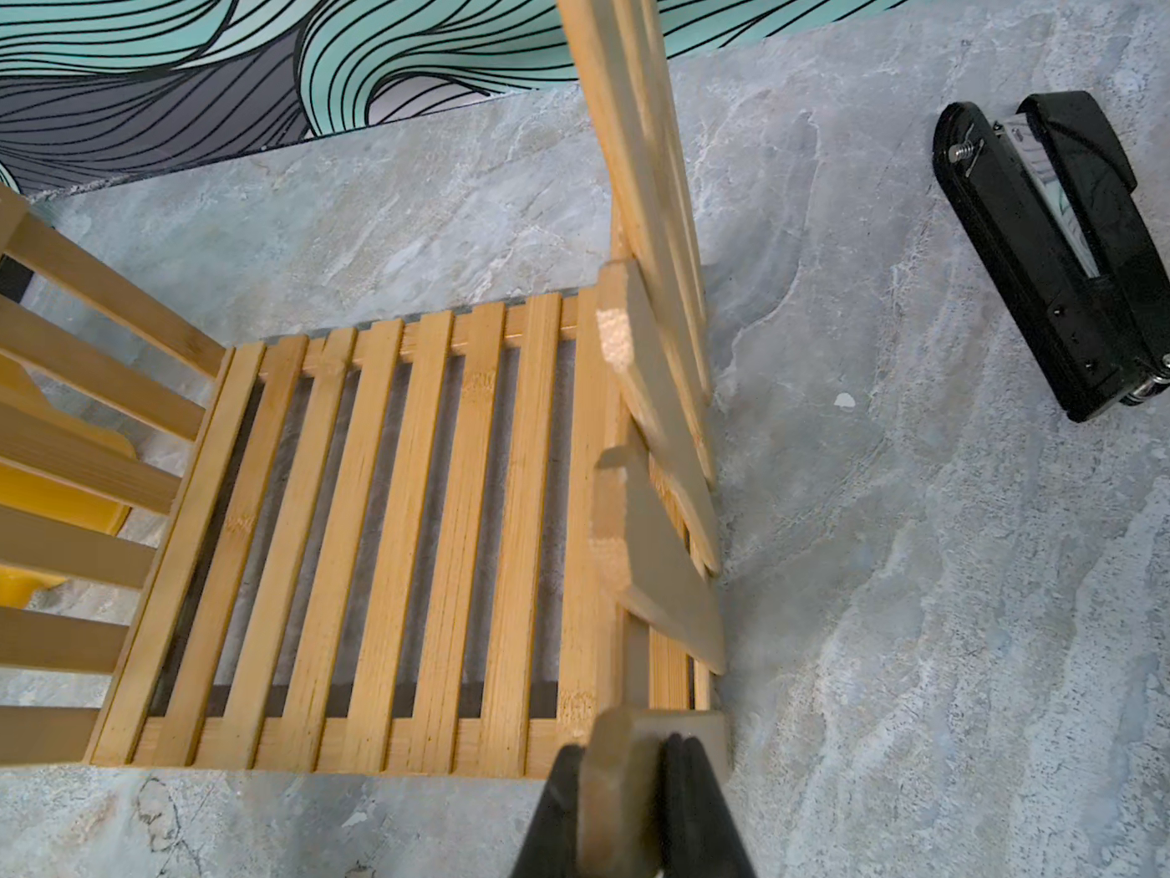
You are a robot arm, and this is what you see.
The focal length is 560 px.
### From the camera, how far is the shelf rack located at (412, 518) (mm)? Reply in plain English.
Estimated at 259 millimetres.

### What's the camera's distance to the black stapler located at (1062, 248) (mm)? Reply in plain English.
Depth: 234 millimetres.

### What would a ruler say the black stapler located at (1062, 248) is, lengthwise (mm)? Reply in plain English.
Probably 135 millimetres.

